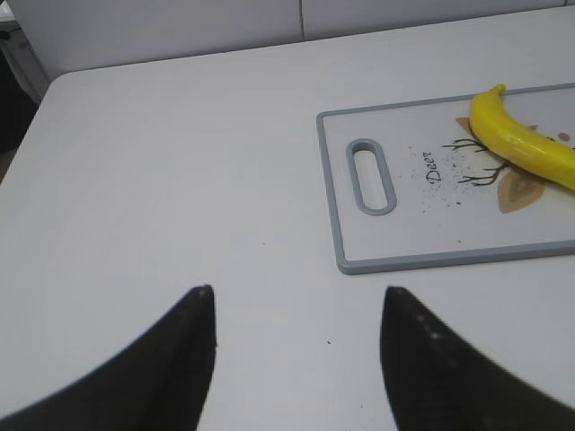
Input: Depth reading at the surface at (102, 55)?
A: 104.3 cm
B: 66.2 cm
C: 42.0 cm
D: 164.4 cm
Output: B
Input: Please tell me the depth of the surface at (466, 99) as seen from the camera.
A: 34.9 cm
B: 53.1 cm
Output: B
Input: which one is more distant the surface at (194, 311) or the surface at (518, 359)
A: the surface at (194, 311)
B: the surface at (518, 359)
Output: B
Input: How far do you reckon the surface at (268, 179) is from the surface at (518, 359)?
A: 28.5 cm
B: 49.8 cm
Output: A
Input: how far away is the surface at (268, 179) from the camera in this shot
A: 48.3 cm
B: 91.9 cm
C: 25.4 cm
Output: A
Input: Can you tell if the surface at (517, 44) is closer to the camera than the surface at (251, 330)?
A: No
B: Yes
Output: A
